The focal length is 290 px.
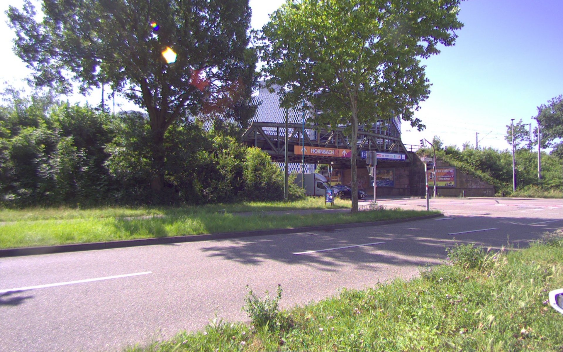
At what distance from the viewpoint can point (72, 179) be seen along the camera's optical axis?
18.3m

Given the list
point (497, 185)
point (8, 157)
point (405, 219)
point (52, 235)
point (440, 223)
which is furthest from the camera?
point (497, 185)

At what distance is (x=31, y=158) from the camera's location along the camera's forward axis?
17.3 metres

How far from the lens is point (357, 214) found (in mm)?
12994

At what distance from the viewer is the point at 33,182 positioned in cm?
1759

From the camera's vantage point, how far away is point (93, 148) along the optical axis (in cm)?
2120

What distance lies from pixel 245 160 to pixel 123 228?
52.0ft

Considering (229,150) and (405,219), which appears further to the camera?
(229,150)

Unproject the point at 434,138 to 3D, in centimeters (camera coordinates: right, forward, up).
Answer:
(2405, 4603, 599)

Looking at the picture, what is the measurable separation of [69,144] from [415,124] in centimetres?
2260

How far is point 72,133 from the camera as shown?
20.9 metres

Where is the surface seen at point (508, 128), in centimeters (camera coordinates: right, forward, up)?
(3756, 4824, 802)

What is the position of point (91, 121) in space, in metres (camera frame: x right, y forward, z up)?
(-14.22, 21.40, 4.02)

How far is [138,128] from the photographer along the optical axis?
1819 centimetres

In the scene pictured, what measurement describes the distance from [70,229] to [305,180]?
2541 centimetres

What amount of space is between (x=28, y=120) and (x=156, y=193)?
11.5m

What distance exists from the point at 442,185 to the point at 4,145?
157ft

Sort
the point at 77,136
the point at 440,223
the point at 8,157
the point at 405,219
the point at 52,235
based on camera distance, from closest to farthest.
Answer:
the point at 52,235 < the point at 440,223 < the point at 405,219 < the point at 8,157 < the point at 77,136

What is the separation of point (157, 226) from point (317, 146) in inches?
1155

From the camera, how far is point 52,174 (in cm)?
1728

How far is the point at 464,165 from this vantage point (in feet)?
137

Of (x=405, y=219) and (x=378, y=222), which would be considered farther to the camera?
(x=405, y=219)

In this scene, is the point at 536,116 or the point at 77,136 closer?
the point at 77,136
